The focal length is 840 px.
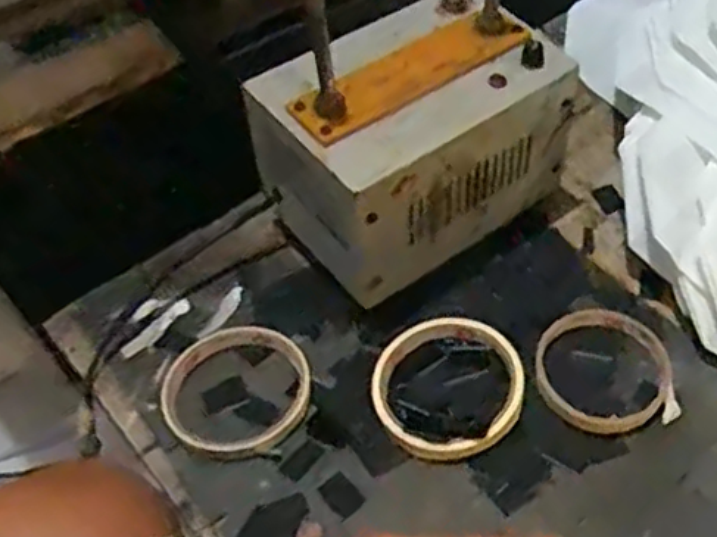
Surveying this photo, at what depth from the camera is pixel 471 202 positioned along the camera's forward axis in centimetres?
53.9

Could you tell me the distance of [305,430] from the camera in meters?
0.499

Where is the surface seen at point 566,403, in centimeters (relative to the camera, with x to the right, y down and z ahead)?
(12.5, 8.1, 49.4)

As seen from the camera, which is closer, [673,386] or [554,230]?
[673,386]

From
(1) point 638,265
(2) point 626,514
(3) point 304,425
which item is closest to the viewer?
(2) point 626,514

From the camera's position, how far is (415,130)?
0.483 m

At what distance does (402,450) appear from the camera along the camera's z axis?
481mm

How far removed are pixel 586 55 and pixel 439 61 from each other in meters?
0.185

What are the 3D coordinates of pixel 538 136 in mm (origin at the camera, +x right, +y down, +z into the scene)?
(117, -86, 537)

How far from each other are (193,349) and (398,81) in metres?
0.207

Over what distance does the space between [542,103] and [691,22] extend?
0.160 meters

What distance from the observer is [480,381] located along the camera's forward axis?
1.639ft

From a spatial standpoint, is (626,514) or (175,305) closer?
(626,514)

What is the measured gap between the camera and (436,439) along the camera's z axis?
0.481m

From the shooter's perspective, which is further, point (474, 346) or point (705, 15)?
point (705, 15)

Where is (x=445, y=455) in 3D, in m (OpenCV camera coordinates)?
(0.050, 0.105, 0.475)

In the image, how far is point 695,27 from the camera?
0.579 metres

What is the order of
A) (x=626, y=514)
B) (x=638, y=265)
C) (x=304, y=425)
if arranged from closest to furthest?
(x=626, y=514) → (x=304, y=425) → (x=638, y=265)

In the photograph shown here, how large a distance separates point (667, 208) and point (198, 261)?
308 millimetres

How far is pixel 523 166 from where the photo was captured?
0.549 meters

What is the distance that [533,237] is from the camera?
0.580 meters

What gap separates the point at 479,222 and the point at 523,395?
0.421ft

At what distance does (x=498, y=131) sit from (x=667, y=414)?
0.198 meters
